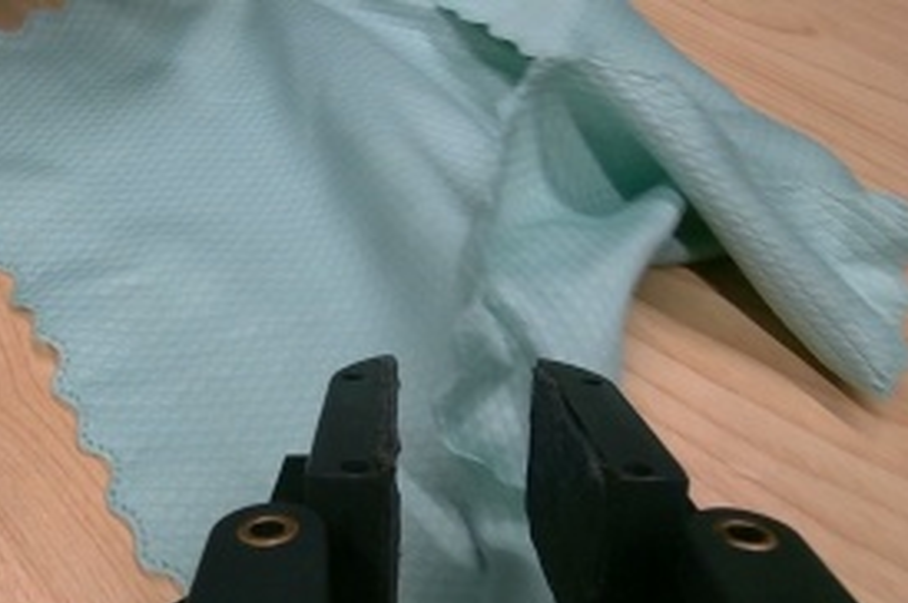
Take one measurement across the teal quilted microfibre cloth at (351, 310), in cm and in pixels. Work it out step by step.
Physical size: about 16.8 cm
Edge pixels: (89, 446), (743, 108)
Apparent size = sqrt((743 - 89)^2 + (446 - 108)^2) = 736 px
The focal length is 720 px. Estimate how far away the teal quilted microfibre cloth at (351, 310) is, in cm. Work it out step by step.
Distance from the camera = focal length * physical size / apparent size = 720 * 16.8 / 736 = 16.4 cm
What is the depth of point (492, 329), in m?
0.119
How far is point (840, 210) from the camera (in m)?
0.162
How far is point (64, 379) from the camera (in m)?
0.145
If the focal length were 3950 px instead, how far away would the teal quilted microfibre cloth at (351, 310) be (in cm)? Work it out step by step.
Distance from the camera = focal length * physical size / apparent size = 3950 * 16.8 / 736 = 90.2 cm
